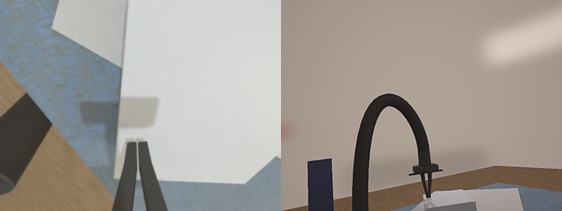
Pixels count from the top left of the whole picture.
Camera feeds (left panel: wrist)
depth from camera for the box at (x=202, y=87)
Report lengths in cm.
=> 11.3 cm
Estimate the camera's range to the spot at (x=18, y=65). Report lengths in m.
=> 0.148 m
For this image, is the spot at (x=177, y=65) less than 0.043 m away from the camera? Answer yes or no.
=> no
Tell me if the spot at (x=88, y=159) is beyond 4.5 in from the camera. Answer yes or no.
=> yes
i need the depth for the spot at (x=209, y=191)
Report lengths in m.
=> 0.328 m
